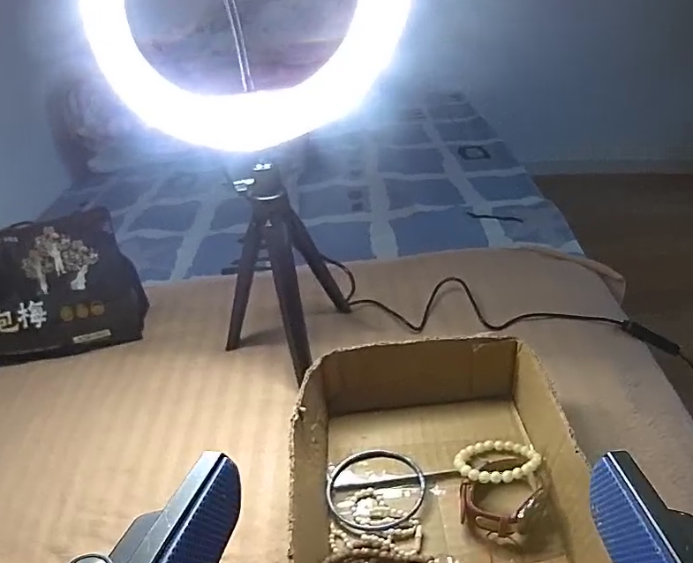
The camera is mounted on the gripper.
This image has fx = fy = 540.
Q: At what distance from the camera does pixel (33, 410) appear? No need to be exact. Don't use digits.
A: nineteen inches
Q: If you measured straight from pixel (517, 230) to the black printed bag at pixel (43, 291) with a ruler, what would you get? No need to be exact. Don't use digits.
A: twenty-four inches
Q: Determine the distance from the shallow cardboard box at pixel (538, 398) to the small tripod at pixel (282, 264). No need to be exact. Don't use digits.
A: nine inches
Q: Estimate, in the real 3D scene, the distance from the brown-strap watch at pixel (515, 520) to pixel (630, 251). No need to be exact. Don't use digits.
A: forty-five inches
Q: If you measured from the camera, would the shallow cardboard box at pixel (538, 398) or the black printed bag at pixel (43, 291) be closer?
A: the shallow cardboard box
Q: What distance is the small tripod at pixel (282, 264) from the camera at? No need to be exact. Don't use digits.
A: eighteen inches
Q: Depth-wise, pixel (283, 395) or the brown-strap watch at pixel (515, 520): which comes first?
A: the brown-strap watch at pixel (515, 520)
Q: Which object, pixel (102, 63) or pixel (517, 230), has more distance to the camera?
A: pixel (517, 230)
